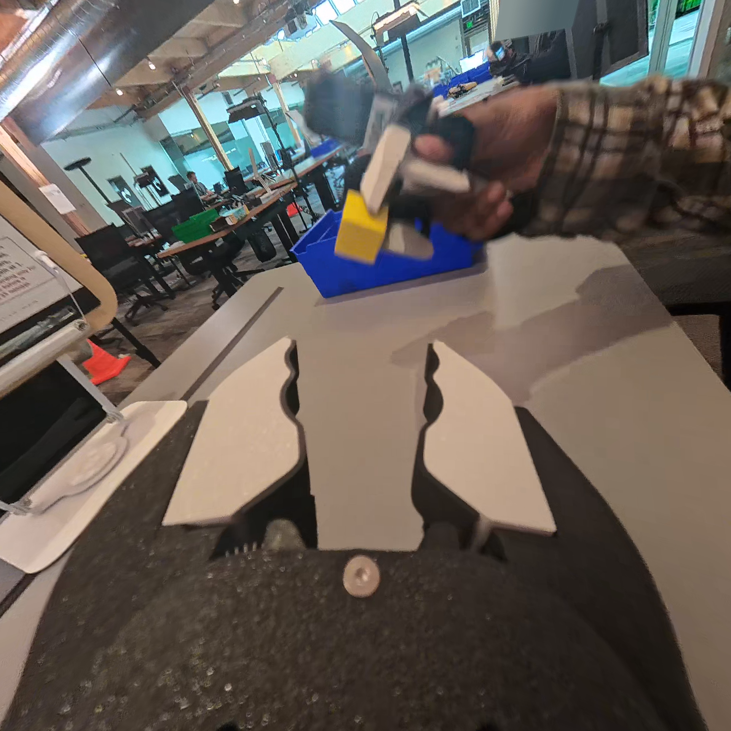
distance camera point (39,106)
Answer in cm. roughly 435.6 centimetres
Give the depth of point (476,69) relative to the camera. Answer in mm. roughly 1963 millimetres
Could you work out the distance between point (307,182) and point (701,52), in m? roughly 3.523 metres
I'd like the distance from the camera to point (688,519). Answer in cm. roughly 16.9 centimetres
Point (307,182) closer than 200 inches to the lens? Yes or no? yes
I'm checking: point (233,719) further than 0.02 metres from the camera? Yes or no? yes
